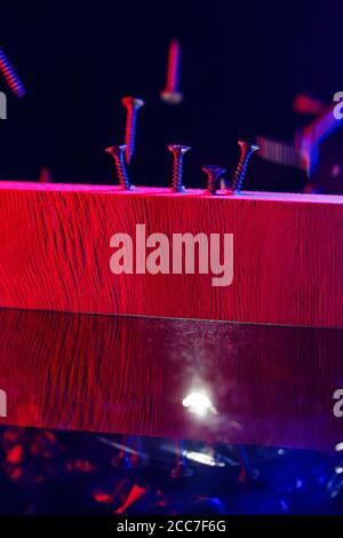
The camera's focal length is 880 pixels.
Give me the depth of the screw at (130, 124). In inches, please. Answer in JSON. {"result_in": 14.6}
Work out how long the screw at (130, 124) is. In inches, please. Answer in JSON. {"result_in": 1.1}
